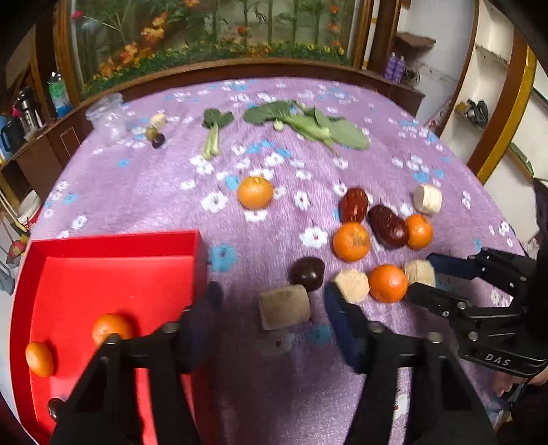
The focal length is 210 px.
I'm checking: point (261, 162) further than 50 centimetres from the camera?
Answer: no
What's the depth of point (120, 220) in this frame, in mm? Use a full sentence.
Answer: The depth of point (120, 220) is 185 millimetres.
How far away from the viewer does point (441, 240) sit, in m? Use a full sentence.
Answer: Point (441, 240) has a depth from the camera of 0.197 metres.
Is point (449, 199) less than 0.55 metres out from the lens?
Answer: yes
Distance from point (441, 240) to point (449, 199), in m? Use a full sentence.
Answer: The real-world distance between point (449, 199) and point (441, 240) is approximately 0.109 metres.
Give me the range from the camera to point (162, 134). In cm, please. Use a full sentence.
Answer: The camera sees point (162, 134) at a depth of 26.9 centimetres.
